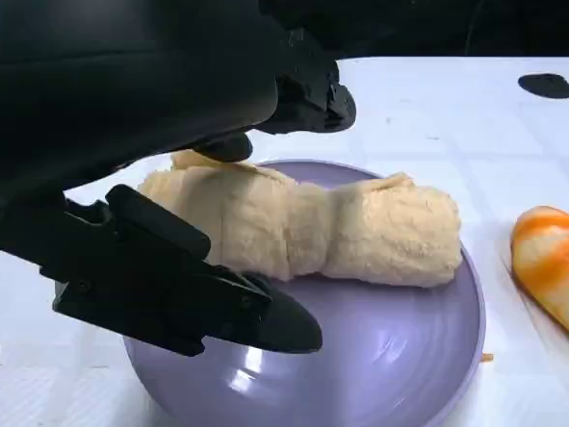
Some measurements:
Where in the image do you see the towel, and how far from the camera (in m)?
(355, 233), 0.198m
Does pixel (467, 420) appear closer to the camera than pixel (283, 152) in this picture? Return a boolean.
True
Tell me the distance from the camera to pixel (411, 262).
I'd say 0.198m.
